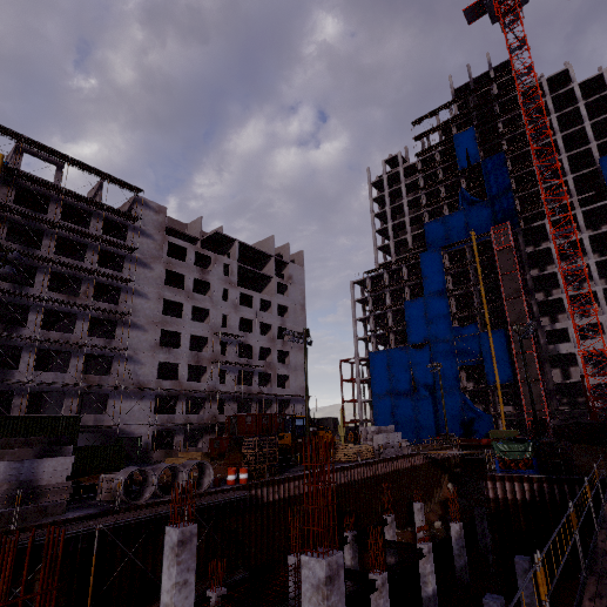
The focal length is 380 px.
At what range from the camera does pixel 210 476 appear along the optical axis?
22188 millimetres

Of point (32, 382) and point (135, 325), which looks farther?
point (135, 325)

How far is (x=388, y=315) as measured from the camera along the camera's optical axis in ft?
228

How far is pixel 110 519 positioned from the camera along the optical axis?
16.4 m

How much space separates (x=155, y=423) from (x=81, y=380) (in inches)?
366

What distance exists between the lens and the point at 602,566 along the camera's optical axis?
7.68 meters

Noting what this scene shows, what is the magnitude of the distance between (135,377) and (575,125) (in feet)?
259

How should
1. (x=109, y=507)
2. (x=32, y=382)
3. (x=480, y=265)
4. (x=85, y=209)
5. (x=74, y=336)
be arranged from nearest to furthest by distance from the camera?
(x=109, y=507) → (x=32, y=382) → (x=74, y=336) → (x=85, y=209) → (x=480, y=265)

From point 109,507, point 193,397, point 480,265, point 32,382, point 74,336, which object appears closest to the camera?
point 109,507

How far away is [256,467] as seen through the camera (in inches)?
985

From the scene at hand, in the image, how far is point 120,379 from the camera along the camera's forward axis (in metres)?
42.6

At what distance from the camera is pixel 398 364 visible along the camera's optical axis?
63.9m

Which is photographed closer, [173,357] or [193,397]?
[173,357]

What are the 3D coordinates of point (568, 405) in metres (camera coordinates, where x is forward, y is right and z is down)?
(50.90, 38.25, 14.77)

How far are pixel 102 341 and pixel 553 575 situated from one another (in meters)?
43.4

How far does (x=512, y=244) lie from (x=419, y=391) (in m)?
26.8

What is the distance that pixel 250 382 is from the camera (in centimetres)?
6341

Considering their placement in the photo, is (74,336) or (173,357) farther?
(173,357)

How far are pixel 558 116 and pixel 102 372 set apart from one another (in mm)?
78761

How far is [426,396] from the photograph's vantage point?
58786mm

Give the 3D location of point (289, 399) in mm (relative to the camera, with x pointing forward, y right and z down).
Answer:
(61455, -2111, 15946)

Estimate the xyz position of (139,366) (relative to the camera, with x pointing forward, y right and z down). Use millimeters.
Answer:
(44483, -18716, 7421)

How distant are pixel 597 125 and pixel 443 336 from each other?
41.8 m
